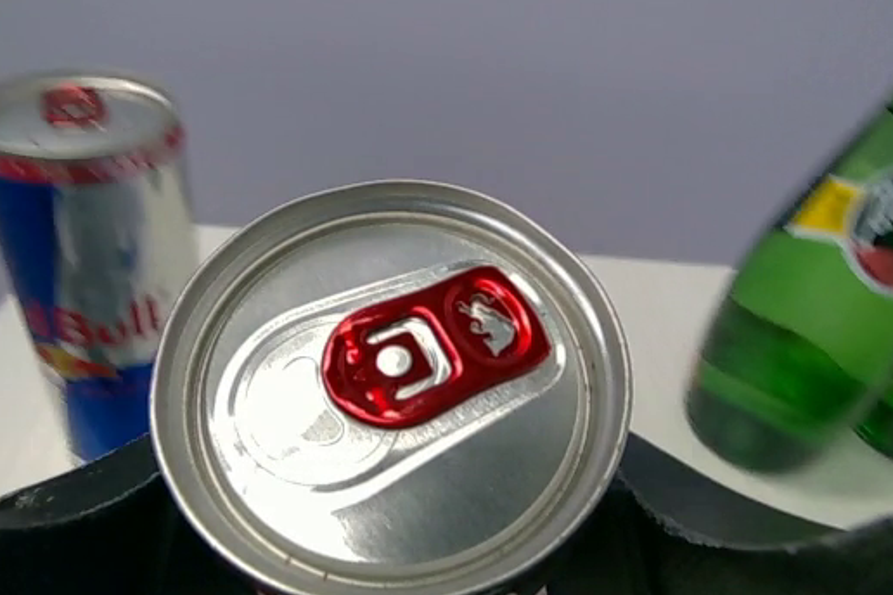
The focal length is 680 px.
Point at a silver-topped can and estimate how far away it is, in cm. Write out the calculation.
Location: (393, 376)
Opposite edges: (244, 572), (541, 230)
Size in the image = √((541 - 244)² + (572 - 230)²) = 453 px
Actual size ≈ 5.6 cm
Distance from the camera = focal length · actual size / size in the image = 680 · 5.6 / 453 = 8.4 cm
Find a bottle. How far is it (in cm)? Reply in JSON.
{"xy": [812, 324], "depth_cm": 23.3}
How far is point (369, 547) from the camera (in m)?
0.07
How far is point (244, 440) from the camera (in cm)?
8.0
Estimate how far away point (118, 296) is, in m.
0.18
